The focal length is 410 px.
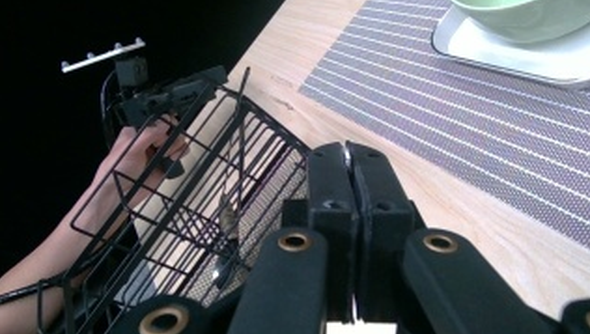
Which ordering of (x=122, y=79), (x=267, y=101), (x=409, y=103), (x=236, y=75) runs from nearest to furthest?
(x=409, y=103), (x=122, y=79), (x=267, y=101), (x=236, y=75)

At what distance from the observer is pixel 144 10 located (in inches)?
41.59

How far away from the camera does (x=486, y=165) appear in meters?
0.28

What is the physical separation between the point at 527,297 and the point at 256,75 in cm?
43.3

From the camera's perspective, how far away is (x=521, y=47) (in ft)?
0.98

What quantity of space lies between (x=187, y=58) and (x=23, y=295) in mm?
833

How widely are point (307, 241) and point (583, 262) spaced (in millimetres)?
216

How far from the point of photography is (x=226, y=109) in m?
0.58

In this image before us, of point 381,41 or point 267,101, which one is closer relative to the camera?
point 381,41

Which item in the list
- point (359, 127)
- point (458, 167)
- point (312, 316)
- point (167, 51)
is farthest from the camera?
point (167, 51)

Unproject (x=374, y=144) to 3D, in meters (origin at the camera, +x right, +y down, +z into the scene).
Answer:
(0.070, -0.020, 0.360)

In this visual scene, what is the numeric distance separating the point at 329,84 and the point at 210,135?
20.8 cm

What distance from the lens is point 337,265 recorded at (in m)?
0.08

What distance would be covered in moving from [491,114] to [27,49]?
3.475ft

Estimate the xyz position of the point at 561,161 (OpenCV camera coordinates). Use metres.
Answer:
(0.165, -0.004, 0.248)

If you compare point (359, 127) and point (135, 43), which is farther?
point (135, 43)

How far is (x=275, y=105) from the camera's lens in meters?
0.49

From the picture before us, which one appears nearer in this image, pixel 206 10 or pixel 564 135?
pixel 564 135

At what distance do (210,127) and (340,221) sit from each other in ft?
1.72

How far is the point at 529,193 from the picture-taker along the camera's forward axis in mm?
253

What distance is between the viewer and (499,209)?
261 mm

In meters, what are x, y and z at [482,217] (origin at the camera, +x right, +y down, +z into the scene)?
(0.123, 0.033, 0.266)

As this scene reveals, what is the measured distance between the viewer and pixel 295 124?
1.475 feet
